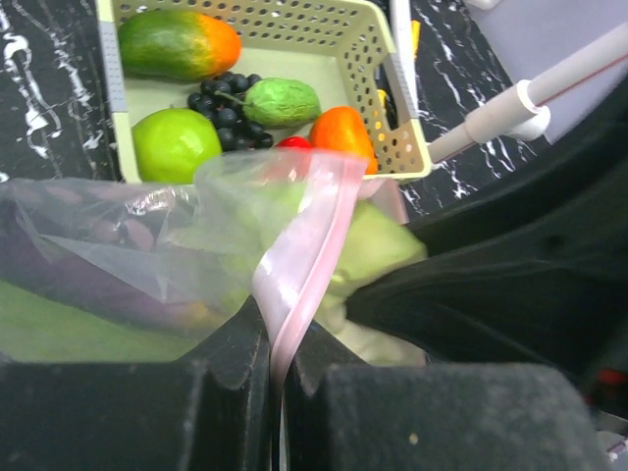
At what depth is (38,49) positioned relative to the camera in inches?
14.37

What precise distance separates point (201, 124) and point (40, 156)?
0.464 ft

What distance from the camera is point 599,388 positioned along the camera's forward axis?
124mm

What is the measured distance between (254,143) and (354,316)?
0.954 ft

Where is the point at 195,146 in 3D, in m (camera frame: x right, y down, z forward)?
(-0.094, -0.070, 0.330)

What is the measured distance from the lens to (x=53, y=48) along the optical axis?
1.221 feet

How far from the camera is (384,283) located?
5.93 inches

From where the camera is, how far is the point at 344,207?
121 mm

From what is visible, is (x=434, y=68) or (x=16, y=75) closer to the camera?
(x=16, y=75)

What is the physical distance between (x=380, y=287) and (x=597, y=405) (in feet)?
0.232

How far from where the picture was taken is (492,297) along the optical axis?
0.136 metres

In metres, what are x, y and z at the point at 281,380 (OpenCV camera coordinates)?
(-0.007, 0.030, 0.086)

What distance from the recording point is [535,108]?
1.259ft

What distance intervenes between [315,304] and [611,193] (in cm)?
7.8

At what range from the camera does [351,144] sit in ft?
1.345

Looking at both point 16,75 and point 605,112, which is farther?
point 16,75

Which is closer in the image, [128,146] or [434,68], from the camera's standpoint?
[128,146]

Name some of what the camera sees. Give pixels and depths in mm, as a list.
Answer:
- mango [177,44]: 377 mm
- pink zipper strip [306,250]: 105 mm
- cream basket [364,59]: 484 mm
